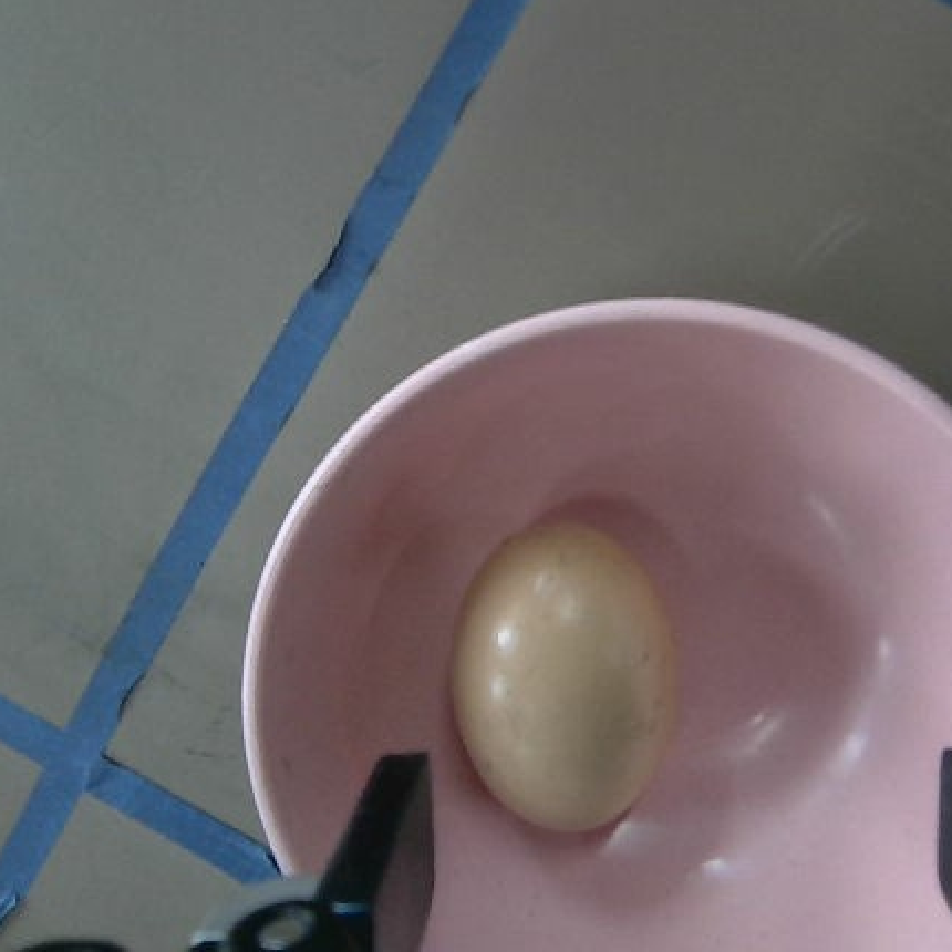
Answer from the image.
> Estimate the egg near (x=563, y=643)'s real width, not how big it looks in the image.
4.2 cm.
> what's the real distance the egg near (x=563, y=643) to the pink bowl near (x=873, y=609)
6.1 cm.
